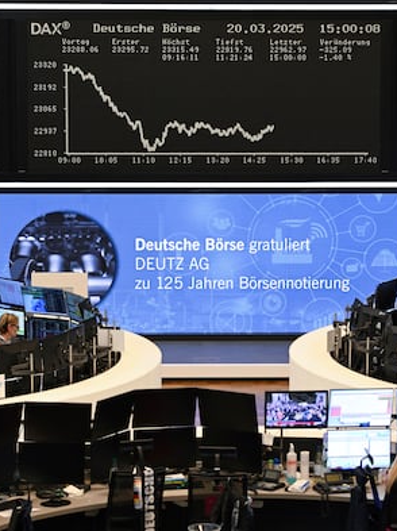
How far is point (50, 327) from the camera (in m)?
11.562
